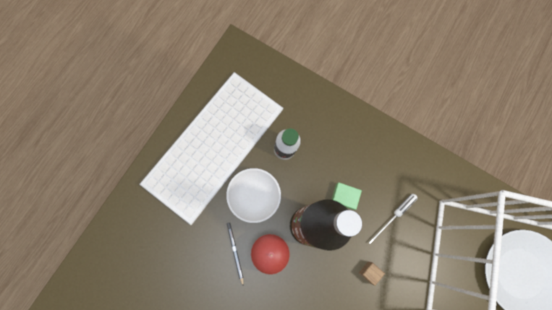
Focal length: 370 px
Compute the depth of the pencil at (235,252) in camera coordinates.
Options: 24.0 cm | 41.5 cm | 71.5 cm | 123.2 cm
71.5 cm
the block at (346,196) further than 40 cm from cam
Options: Yes | No
Yes
depth from camera for the bowl at (253,195)
Options: 123.6 cm | 74.2 cm
74.2 cm
Please determine how far apart point (156,116) and the bottle at (286,144) are.
Options: 108.7 cm | 64.1 cm | 37.7 cm | 22.2 cm
108.7 cm
The bottle at (286,144) — depth?
Options: 66.6 cm | 15.7 cm | 32.4 cm | 7.6 cm
66.6 cm
Camera-to-point (189,266) range?
Options: 42.7 cm | 71.0 cm
71.0 cm
Judging from the image, how far is the bowl at (253,195) from the block at (346,196)?
Options: 9.4 cm | 13.2 cm | 18.5 cm
18.5 cm
